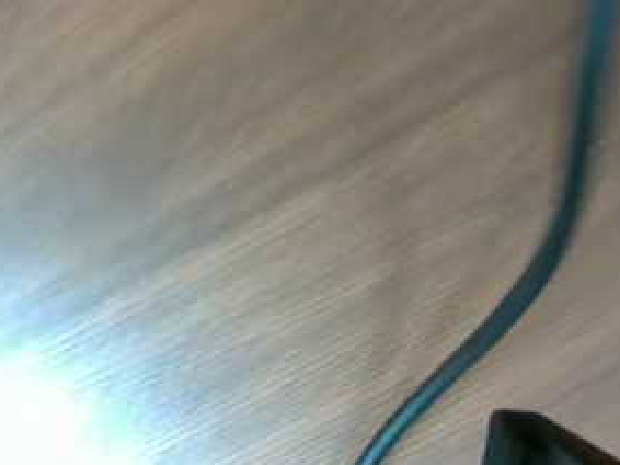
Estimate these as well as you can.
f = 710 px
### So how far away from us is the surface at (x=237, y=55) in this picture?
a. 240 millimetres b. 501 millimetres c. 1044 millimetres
a. 240 millimetres

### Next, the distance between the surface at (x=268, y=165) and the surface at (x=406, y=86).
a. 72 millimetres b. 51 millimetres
b. 51 millimetres

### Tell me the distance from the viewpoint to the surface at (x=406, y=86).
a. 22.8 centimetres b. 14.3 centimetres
a. 22.8 centimetres

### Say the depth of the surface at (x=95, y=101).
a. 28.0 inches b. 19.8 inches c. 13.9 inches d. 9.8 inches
d. 9.8 inches

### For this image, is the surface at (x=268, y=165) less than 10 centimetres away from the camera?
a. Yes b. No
b. No

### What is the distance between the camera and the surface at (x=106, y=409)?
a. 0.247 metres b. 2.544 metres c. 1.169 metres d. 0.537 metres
a. 0.247 metres

